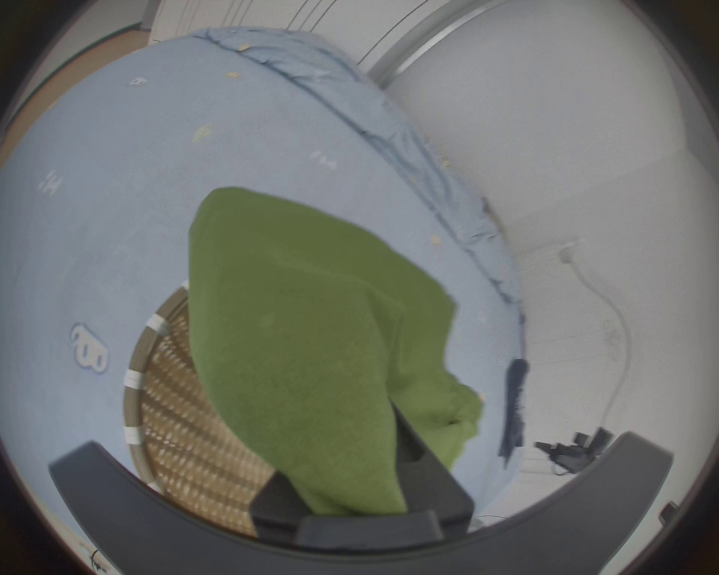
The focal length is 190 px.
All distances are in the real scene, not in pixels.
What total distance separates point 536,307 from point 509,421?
81.1 cm

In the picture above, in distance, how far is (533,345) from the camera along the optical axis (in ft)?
2.993

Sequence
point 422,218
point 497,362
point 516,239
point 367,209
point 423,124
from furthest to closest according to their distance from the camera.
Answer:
point 516,239
point 423,124
point 497,362
point 422,218
point 367,209

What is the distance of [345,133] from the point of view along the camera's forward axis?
1.237ft

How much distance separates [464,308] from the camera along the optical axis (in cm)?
47.8

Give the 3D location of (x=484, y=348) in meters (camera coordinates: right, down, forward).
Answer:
(0.376, 0.183, 0.508)

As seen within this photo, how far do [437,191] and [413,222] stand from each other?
20.1 centimetres

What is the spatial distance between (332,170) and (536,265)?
1509mm

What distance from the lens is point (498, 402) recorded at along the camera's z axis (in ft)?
1.690

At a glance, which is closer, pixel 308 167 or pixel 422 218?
pixel 308 167

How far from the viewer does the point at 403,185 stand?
0.463 metres

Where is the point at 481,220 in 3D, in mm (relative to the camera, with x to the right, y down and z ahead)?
(481, -265, 665)

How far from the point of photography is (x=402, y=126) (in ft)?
1.527

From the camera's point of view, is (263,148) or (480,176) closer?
(263,148)

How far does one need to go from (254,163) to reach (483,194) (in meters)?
1.758

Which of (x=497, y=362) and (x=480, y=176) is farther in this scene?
(x=480, y=176)

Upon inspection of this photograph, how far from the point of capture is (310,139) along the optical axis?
0.303m

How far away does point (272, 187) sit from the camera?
231 mm

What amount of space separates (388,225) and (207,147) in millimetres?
324

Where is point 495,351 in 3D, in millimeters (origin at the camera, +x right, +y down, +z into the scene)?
(477, 223, 575)

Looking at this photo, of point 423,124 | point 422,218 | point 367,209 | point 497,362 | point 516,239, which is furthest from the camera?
point 516,239

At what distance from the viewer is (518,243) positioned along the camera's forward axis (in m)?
1.332

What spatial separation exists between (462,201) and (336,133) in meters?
0.474
